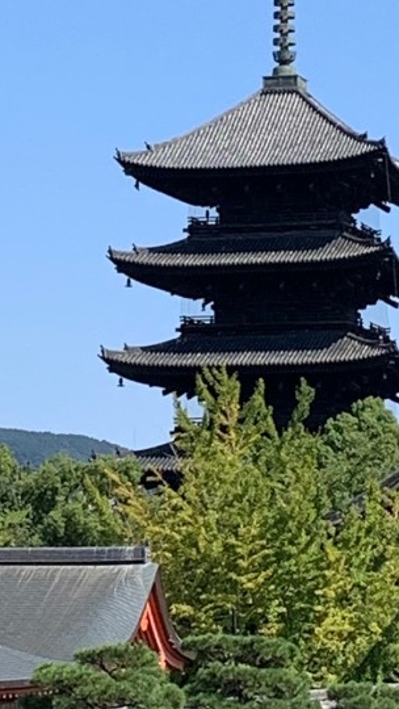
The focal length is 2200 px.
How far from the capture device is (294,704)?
31.5 metres

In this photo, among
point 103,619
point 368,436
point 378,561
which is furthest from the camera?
point 368,436

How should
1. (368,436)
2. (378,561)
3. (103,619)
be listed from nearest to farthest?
(103,619), (378,561), (368,436)

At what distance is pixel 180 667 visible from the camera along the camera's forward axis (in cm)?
4330

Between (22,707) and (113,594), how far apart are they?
45.7ft

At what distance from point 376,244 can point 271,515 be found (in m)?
32.0

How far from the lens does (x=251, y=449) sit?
48.9m

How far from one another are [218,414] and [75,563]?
688cm

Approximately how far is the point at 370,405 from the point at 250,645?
127 ft

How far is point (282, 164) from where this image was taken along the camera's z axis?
246ft

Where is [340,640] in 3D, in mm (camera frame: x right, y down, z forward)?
(2789, 5643, 44259)

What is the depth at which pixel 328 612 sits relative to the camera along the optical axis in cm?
4373

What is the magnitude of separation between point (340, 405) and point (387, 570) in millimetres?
27786

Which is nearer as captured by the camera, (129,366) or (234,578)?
(234,578)

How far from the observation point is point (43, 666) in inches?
1093

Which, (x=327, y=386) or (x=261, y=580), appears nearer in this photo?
(x=261, y=580)

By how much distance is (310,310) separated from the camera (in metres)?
75.2

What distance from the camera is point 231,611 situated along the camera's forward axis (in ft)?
140

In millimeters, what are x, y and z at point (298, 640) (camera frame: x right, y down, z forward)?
(1915, 5527, 43309)

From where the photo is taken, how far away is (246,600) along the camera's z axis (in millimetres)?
43371

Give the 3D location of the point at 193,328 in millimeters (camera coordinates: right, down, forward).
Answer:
(-205, -885, 76139)

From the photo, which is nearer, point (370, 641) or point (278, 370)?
point (370, 641)

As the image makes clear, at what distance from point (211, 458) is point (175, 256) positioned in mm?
30295
